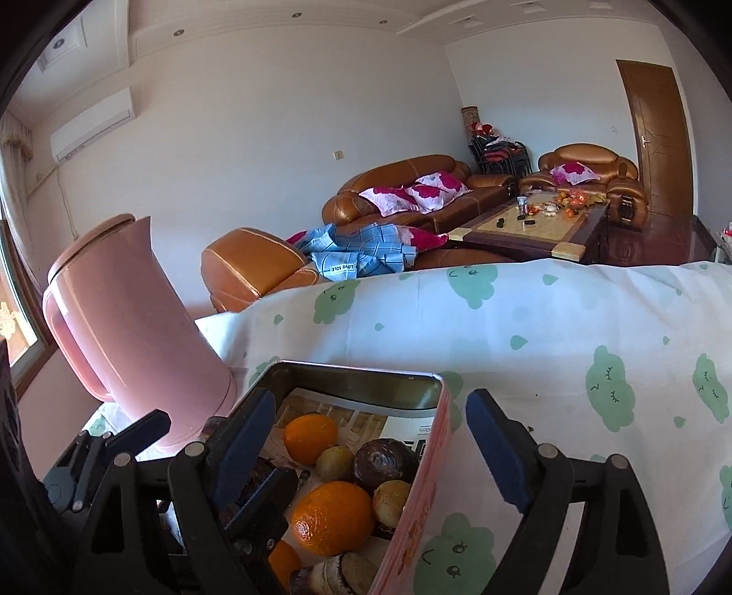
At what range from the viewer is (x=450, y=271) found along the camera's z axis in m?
0.24

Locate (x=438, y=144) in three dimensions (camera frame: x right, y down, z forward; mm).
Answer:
(915, -2260, 3163)

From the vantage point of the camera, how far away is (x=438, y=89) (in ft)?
9.73

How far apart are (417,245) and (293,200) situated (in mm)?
1487

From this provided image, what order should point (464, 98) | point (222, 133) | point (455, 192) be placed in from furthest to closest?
point (464, 98), point (455, 192), point (222, 133)

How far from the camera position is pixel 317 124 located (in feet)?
7.40

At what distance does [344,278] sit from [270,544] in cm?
98.3

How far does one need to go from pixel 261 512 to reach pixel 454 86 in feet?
16.15

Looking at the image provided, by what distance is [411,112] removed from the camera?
2.83 metres

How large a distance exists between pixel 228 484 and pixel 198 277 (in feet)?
7.92

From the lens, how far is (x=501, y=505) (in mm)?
124

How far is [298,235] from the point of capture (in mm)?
1930

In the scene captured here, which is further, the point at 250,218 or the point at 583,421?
the point at 250,218

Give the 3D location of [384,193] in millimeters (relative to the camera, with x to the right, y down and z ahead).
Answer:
(128, -1034, 2243)

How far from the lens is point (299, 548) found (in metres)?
0.13

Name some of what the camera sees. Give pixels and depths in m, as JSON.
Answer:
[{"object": "tabletop", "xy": [572, 330], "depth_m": 0.180}]

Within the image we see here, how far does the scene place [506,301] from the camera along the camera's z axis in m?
0.21
